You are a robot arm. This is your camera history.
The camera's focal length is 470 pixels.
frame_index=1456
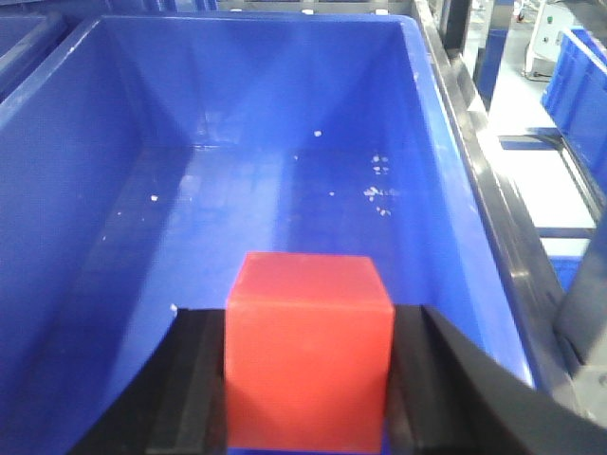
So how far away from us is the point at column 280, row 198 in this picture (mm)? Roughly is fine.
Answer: Around 540 mm.
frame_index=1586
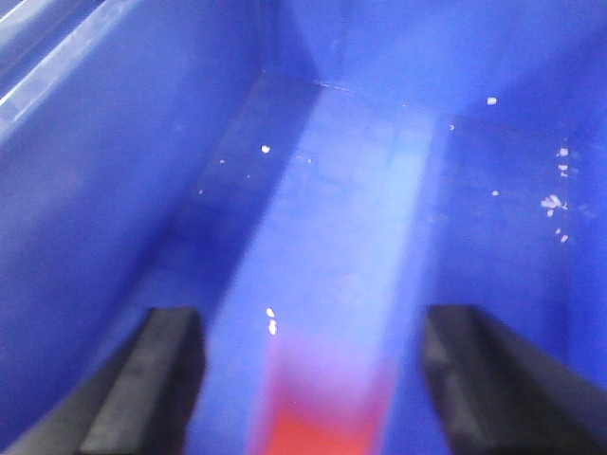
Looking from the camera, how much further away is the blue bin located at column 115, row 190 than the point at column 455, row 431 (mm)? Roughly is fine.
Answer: Around 182 mm.
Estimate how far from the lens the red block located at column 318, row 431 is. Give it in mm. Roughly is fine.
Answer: Around 287 mm.
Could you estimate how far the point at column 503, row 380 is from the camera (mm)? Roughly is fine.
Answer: Around 91 mm.
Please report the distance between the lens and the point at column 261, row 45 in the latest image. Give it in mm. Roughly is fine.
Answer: Around 462 mm.
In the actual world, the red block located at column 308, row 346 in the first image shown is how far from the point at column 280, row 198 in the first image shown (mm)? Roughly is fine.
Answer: Around 446 mm.
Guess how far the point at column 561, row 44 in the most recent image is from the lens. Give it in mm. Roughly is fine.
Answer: Around 386 mm.
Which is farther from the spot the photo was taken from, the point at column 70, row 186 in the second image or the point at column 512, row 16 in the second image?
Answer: The point at column 512, row 16 in the second image.
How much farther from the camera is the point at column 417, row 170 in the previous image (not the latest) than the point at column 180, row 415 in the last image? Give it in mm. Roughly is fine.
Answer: 288 mm.
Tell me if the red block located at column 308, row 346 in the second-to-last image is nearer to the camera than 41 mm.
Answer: No.
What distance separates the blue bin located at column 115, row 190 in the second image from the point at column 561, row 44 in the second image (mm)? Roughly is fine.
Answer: Around 359 mm.
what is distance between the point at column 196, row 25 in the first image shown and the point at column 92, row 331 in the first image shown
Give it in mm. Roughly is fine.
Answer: Around 327 mm.
